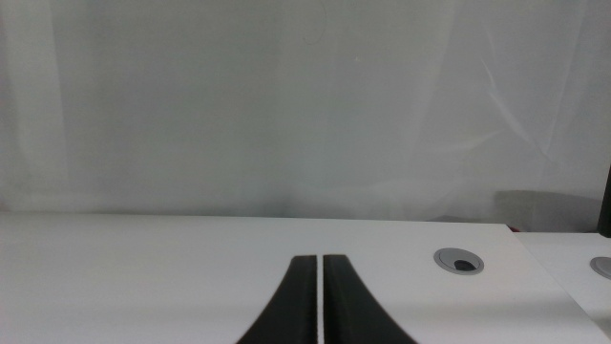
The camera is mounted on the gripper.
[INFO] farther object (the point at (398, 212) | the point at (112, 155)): the point at (398, 212)
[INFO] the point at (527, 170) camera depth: 66 centimeters
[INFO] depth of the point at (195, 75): 54 centimeters
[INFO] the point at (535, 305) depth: 45 centimeters
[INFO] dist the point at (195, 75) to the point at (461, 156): 39 centimeters
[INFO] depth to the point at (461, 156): 64 centimeters
